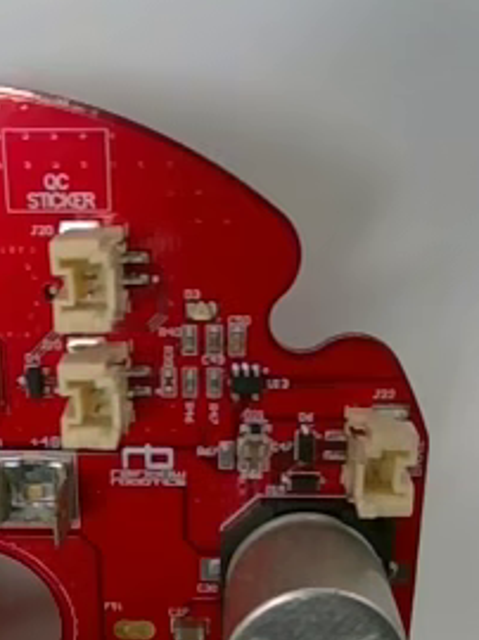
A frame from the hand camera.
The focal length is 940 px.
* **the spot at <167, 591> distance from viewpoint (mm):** 101
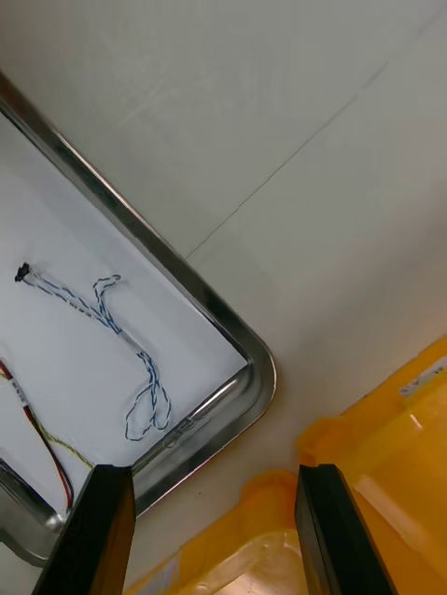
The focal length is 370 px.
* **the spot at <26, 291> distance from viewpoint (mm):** 269
